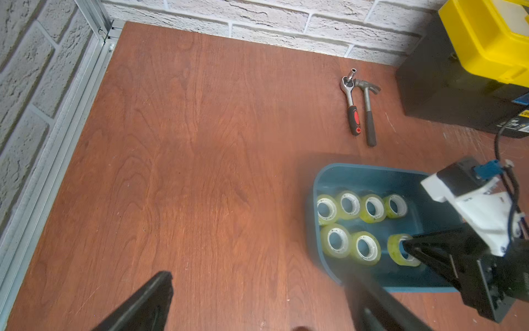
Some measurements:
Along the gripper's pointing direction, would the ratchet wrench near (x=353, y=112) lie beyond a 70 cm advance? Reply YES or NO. NO
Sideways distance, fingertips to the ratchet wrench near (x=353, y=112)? right by 20.2 cm
